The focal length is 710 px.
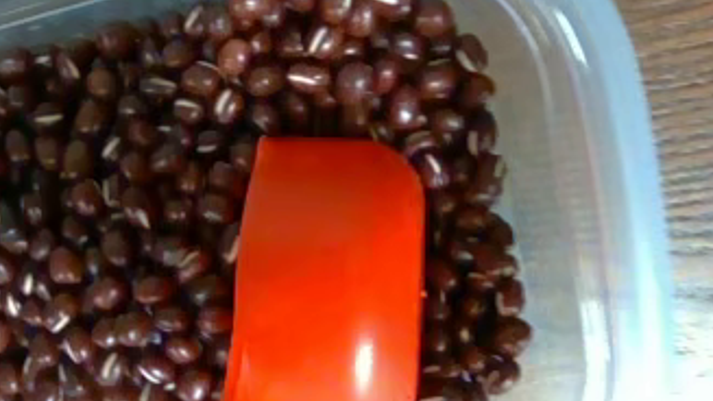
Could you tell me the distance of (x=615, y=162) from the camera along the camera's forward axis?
10.2 cm

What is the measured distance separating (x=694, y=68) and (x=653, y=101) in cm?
1.1

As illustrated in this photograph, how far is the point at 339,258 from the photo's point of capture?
112 millimetres

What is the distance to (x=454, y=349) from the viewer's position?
0.138 metres

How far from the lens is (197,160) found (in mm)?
125

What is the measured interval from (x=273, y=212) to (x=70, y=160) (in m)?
0.040

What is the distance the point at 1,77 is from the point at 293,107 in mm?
54

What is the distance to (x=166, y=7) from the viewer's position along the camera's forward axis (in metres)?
0.122

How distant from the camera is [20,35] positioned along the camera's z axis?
0.389 ft

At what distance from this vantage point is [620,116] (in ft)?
0.326

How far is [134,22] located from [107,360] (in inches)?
2.45

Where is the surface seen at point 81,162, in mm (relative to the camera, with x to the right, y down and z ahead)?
(-49, -7, 122)

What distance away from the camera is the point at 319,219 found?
0.372 feet

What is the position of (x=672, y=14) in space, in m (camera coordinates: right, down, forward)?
(0.068, -0.041, 0.170)

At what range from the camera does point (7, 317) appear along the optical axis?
127 mm

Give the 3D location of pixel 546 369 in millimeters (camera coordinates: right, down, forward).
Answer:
(46, 42, 185)
